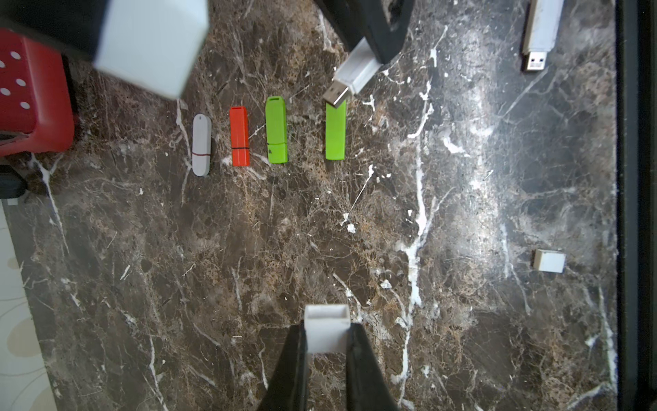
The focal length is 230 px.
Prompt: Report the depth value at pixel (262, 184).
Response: The depth is 24.4 cm.

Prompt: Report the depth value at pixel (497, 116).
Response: The depth is 19.6 cm.

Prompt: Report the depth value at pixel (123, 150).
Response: The depth is 27.2 cm.

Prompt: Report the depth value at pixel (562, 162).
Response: The depth is 19.2 cm.

